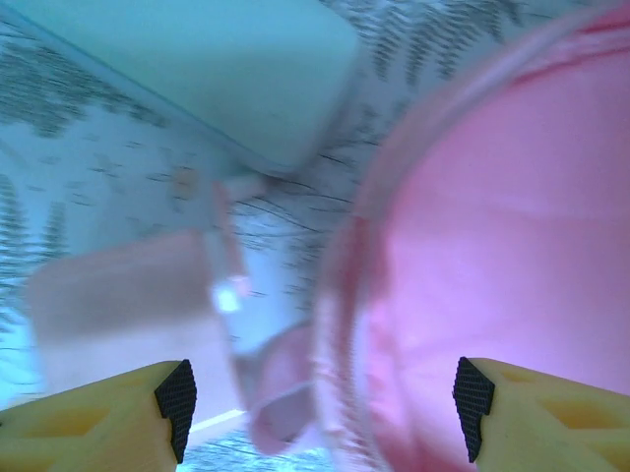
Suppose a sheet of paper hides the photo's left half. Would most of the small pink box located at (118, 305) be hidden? yes
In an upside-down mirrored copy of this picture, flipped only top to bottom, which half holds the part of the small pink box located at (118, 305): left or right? left
